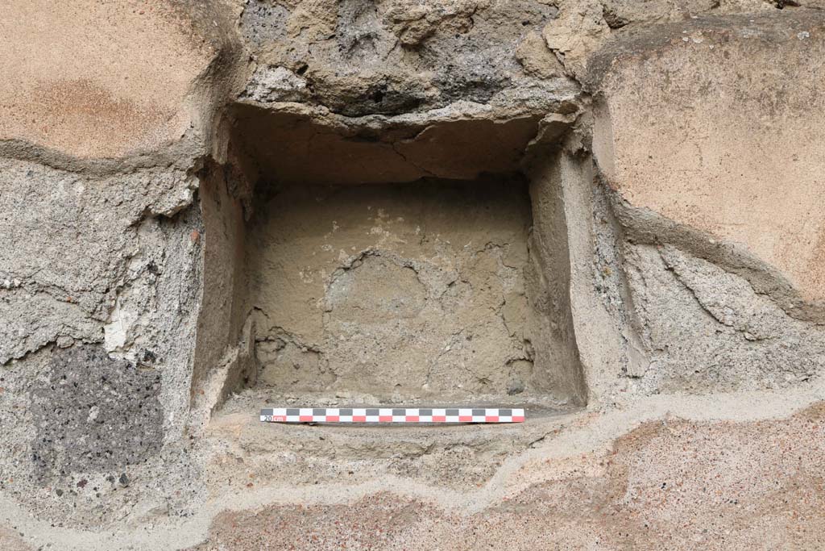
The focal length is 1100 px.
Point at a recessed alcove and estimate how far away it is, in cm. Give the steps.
Pixel: (381, 277)
Endpoints: (206, 247), (565, 303)
Size in pixels = √((565 - 206)² + (303 - 247)²) = 363 px
Physical size ≈ 30.5 cm
Depth = focal length · physical size / size in pixels = 1100 · 30.5 / 363 = 92.4 cm
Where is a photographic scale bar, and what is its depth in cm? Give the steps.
Pixel: (389, 415)
Endpoints: (261, 415), (523, 415)
Size in pixels = 523 - 261 = 262 px
Physical size ≈ 19.8 cm
Depth = focal length · physical size / size in pixels = 1100 · 19.8 / 262 = 83.1 cm
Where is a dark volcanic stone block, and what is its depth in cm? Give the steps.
Pixel: (94, 414)
Endpoints: (33, 445), (160, 382)
Size in pixels = √((160 - 33)² + (445 - 382)²) = 142 px
Physical size ≈ 9.9 cm
Depth = focal length · physical size / size in pixels = 1100 · 9.9 / 142 = 76.7 cm
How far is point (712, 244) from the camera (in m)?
0.781
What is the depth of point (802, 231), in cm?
78.3
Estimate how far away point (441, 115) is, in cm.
81.9
